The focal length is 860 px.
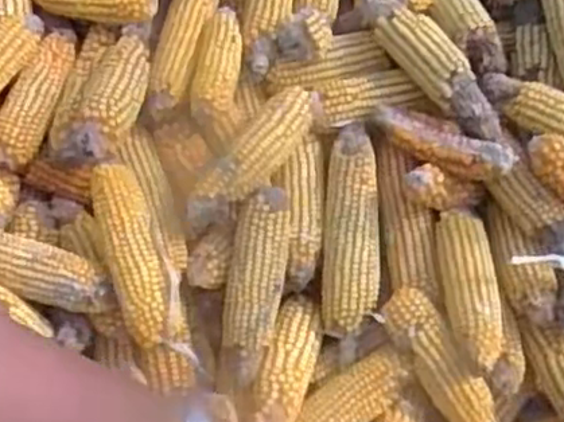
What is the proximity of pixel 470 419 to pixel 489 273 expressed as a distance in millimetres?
127

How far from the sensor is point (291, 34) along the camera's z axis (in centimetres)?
81.1

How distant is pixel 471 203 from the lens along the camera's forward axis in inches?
32.81

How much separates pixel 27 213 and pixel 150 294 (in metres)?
0.17

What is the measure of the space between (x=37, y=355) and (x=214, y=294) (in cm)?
44.5

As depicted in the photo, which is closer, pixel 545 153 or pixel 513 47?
pixel 545 153

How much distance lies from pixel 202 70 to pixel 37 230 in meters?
0.21

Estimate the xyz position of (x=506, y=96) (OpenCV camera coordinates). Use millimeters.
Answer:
(208, -107, 796)

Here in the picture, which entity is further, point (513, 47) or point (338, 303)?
point (513, 47)

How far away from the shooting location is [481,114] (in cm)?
79.2

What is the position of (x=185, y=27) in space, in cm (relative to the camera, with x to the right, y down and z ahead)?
(-9.6, -18.2, 84.0)

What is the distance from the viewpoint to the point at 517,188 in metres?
0.78

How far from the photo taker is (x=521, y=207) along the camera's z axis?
2.569 feet

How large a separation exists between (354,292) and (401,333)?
56 millimetres

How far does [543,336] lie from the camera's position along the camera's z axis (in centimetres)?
76.7

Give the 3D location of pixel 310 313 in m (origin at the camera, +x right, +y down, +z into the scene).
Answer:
(0.026, 0.095, 0.800)

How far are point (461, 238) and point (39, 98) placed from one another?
1.348ft

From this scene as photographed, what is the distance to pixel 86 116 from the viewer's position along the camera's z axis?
0.75 meters

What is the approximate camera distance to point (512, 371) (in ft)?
2.48

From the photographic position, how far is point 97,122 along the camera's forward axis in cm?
74.5
